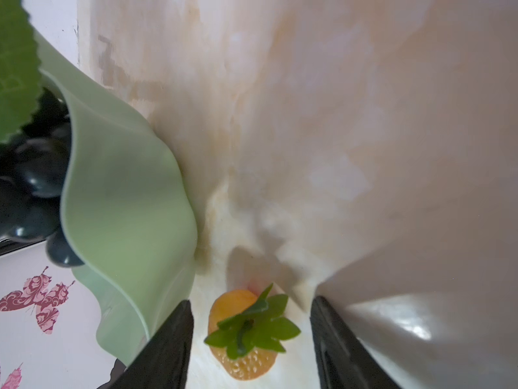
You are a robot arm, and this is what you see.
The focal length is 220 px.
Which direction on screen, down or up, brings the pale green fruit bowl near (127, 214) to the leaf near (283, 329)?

down

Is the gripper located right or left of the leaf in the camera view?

left

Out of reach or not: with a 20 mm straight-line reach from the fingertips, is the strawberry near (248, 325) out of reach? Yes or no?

no

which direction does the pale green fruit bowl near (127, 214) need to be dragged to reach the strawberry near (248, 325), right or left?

right

